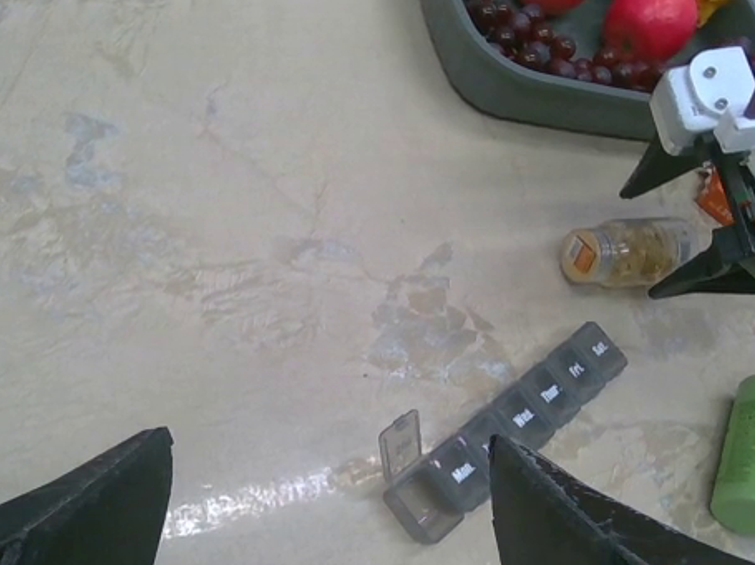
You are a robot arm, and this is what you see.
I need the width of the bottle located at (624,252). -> 4.7 cm
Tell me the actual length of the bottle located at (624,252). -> 9.6 cm
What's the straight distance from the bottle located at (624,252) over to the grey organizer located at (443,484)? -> 21.9 cm
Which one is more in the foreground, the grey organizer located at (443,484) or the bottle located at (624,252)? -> the grey organizer
